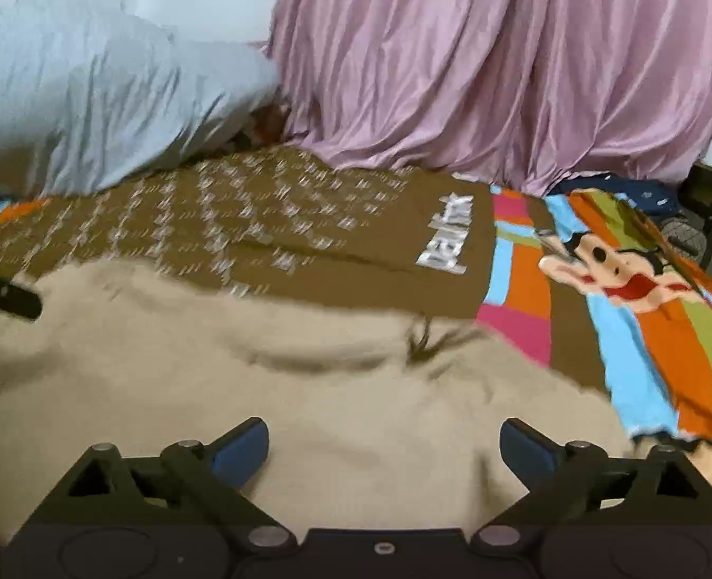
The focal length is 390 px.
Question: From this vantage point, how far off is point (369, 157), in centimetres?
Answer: roughly 100.8 cm

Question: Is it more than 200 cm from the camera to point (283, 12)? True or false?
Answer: false

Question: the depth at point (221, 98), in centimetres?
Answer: roughly 87.4 cm

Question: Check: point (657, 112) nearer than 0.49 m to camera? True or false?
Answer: false

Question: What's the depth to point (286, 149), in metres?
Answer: roughly 1.039 m

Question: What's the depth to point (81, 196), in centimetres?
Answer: roughly 67.4 cm

